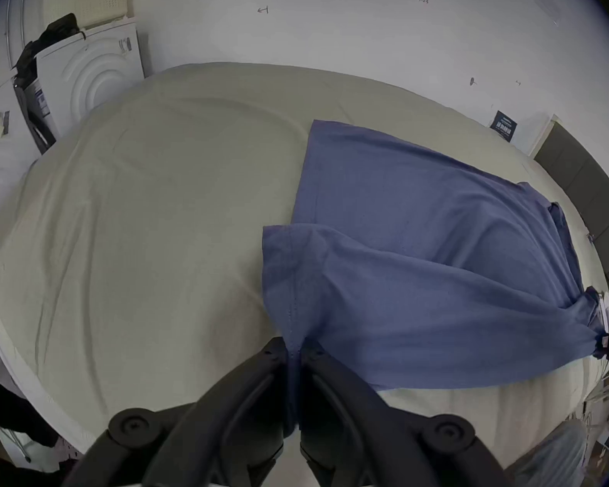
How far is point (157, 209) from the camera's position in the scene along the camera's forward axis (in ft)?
0.649

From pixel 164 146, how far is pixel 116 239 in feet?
0.549

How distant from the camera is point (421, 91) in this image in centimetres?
75.6

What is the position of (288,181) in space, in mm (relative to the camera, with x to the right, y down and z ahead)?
(-17, -68, 235)

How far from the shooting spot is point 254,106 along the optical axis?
35.3cm

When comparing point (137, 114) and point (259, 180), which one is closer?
point (259, 180)

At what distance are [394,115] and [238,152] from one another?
37.9 cm

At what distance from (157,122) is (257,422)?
1.529ft

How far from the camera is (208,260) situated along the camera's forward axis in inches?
6.96

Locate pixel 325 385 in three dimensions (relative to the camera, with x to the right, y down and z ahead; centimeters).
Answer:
(0.8, 5.1, 6.9)

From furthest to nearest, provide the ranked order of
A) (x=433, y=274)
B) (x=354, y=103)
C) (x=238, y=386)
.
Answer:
(x=354, y=103)
(x=433, y=274)
(x=238, y=386)

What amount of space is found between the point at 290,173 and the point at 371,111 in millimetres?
314

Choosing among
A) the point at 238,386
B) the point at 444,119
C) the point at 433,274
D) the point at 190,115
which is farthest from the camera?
the point at 444,119

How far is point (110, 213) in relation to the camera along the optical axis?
0.619 feet

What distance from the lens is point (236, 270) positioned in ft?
0.576

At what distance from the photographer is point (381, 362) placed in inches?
5.74

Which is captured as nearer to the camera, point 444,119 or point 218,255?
point 218,255

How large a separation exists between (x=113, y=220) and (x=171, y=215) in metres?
0.082

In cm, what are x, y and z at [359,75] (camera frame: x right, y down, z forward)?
(25.0, -73.8, 75.9)

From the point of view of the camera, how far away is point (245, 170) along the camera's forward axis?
0.238 m

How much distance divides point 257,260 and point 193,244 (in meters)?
0.063

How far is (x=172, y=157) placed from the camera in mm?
248

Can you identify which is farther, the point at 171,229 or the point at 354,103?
the point at 354,103
